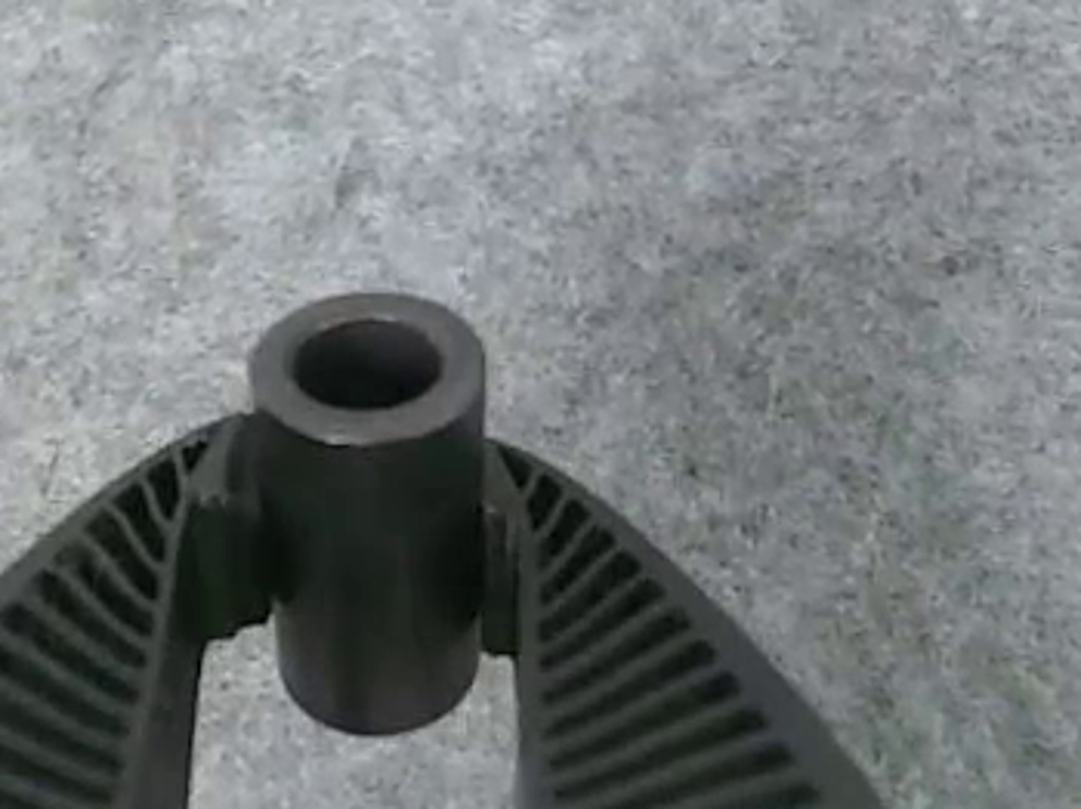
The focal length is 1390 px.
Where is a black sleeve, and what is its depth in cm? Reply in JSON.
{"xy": [369, 582], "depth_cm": 12.0}
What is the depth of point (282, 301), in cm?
25.6
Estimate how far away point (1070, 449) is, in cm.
22.6
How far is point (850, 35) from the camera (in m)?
0.26
